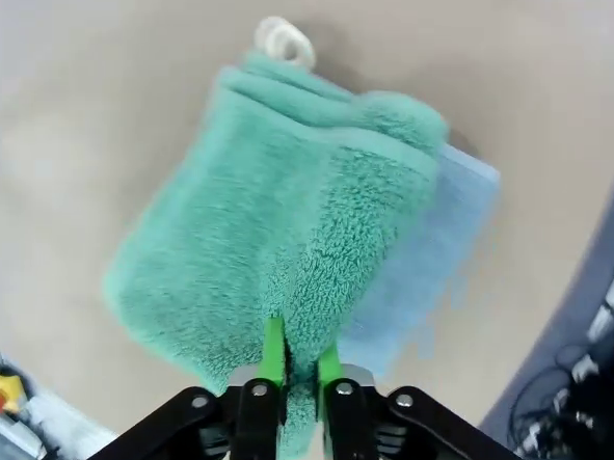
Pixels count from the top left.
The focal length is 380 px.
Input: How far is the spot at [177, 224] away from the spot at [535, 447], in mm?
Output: 1714
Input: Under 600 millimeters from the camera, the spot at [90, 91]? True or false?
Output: True.
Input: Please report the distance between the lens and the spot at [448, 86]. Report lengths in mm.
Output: 220
